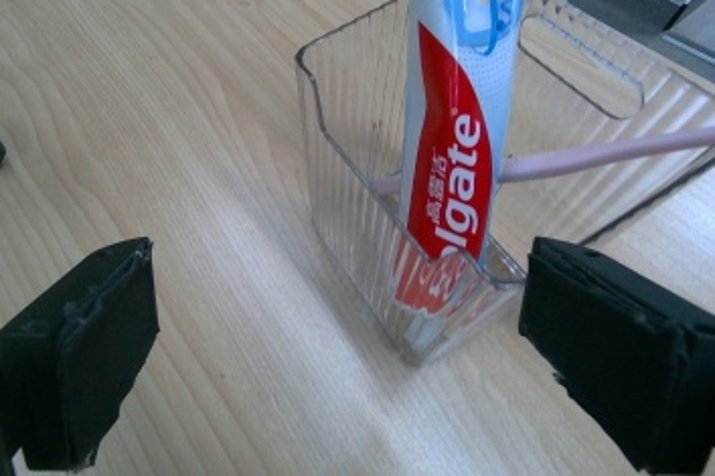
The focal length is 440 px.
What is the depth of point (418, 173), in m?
0.170
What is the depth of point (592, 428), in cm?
18.8
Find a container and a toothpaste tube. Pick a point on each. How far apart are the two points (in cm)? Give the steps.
Container: at (590, 108), depth ≈ 16.4 cm
Toothpaste tube: at (464, 21), depth ≈ 14.5 cm
Offset in the image plane ≈ 5.9 cm
Depth offset = 16.4 - 14.5 = 1.9 cm
Distance = √(offset in the image plane² + depth offset²) = √(5.9² + 1.9²) = 6.2 cm
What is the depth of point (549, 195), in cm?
20.4
